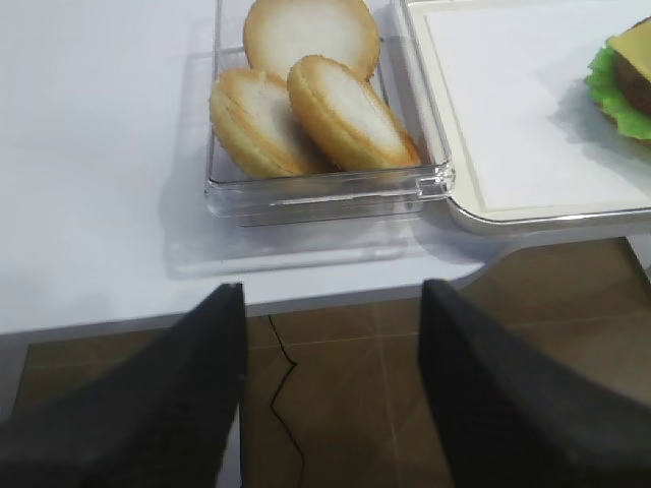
Would turning the camera to the right make the hamburger at (617, 81) drift toward the edge of the frame?
=> no
Suppose a hand presses on the camera-view left side of the cheese at (632, 45) and shoves it sideways; will the cheese at (632, 45) go toward the gripper or away from the gripper?
=> away from the gripper
If you counted objects on each side of the photo's vertical midline, which side's count, right or left, would leave out the cheese at (632, 45)?
=> left
If only the left half of the picture were blacked out, would the hamburger at (617, 81) be mostly blacked out too?
=> no
